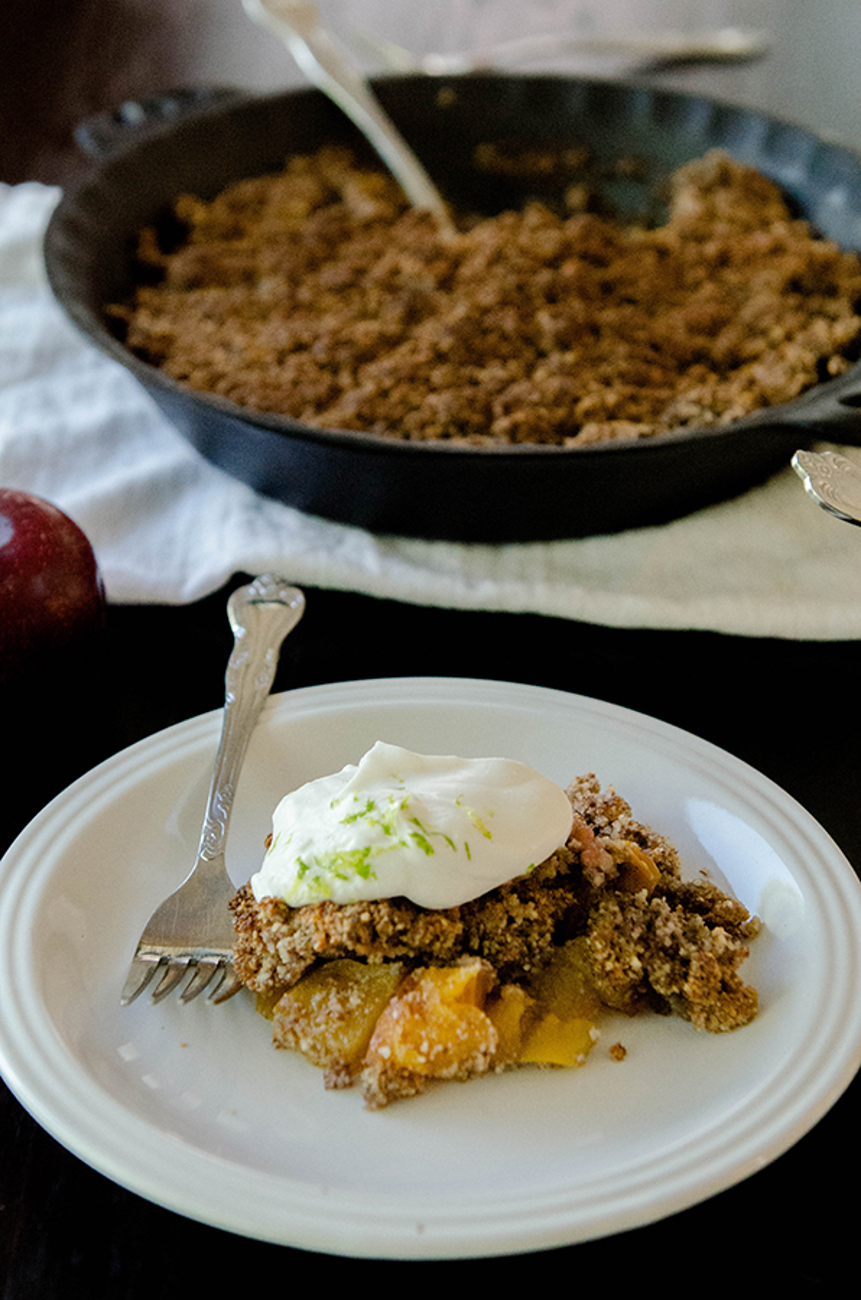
Tell me the distance from the viewpoint to the skillet handle at (145, 117). Write numbers in words.
Answer:
Thirty-one inches.
does the whipped cream dollop exceed 24 inches in distance from the camera
Answer:
No.
how far away is the silver fork at (211, 886) from the surface at (442, 933)
Write numbers in words.
Answer:
Three inches.
Report the point-to-point distance between the baked fruit filling at (497, 964) and the surface at (399, 770). Write numbers in words.
Answer:
Two inches.
Roughly how much farther back than the baked fruit filling at (497, 964) is the surface at (292, 124)? Write numbers in words.
Answer:
Sixteen inches.
Which one is less deep in the scene, the ornate fork handle at (244, 691) or the surface at (442, 933)?
Answer:
The surface at (442, 933).
Depth ordering question: the surface at (166, 627) in front of the silver fork at (211, 886) relative to the camera?
Answer:
No.
Guess how far the surface at (399, 770) is from the lens. Write numbers in words.
Answer:
Seventeen inches.
